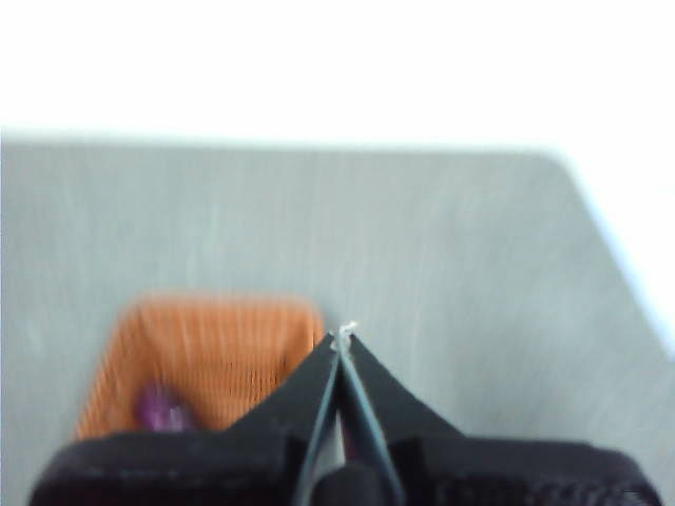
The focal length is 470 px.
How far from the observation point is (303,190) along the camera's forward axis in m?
0.68

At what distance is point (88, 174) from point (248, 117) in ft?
0.79

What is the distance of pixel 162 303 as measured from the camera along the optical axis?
1.525ft

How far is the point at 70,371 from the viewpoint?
1.573 ft

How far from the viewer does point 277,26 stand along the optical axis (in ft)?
2.03

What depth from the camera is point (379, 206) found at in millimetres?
673

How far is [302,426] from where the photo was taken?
8.1 cm

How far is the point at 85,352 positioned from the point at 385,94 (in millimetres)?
510

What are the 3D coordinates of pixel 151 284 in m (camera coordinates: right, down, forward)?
(-0.228, 0.038, 0.559)

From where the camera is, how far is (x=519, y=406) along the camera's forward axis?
18.98 inches

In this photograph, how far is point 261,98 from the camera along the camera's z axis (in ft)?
2.29

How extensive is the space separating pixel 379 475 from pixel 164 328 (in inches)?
17.07

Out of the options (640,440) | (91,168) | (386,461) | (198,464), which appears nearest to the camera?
(198,464)

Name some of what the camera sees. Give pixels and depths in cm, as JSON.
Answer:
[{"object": "basket", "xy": [199, 348], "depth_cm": 48.9}, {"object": "eggplant", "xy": [160, 405], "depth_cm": 41.0}]

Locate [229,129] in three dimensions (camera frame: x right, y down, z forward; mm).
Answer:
(-181, -190, 740)

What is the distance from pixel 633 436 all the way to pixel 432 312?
9.01 inches

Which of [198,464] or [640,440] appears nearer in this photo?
[198,464]

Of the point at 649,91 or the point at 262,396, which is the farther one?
the point at 649,91
